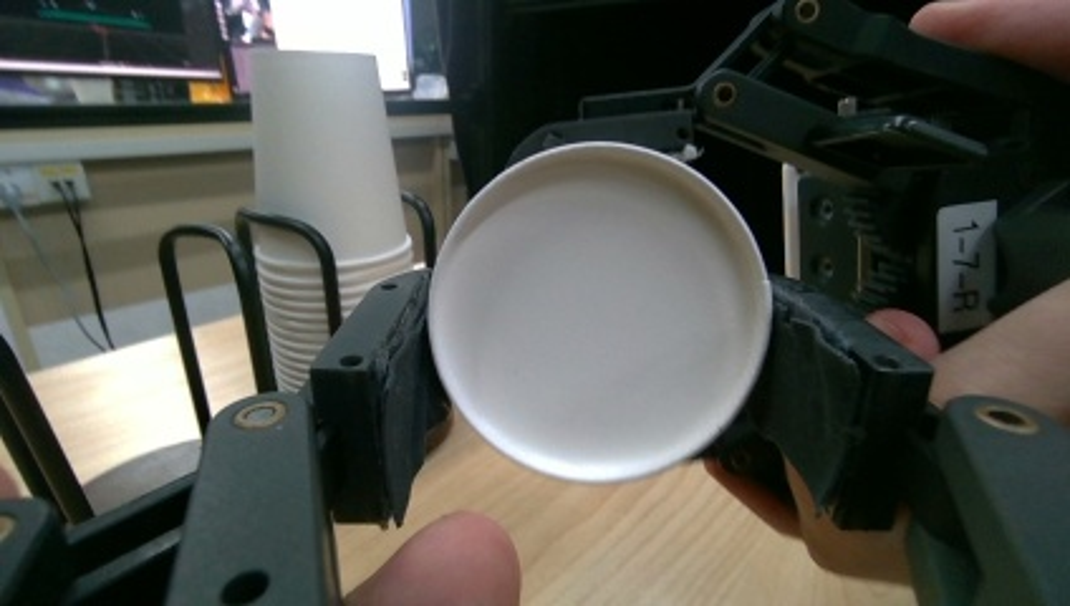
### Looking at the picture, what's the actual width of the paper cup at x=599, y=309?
Roughly 5.5 centimeters

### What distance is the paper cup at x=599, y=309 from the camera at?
Roughly 9.2 centimeters

